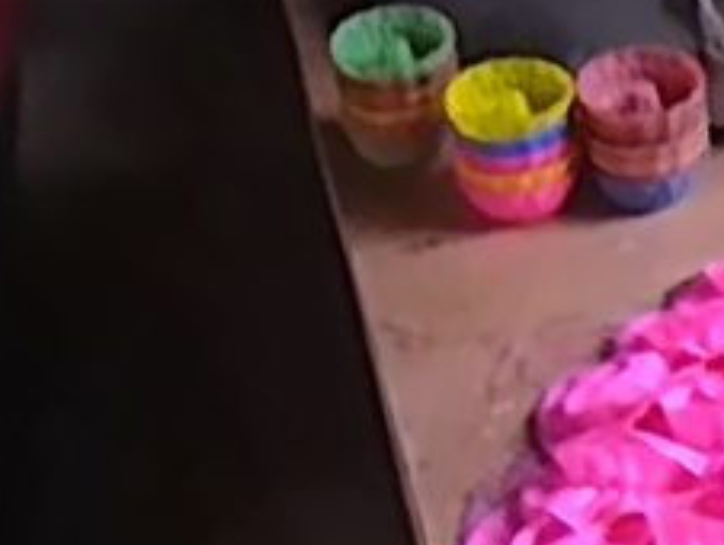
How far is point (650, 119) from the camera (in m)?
0.936
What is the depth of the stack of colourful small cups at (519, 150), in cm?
95.5
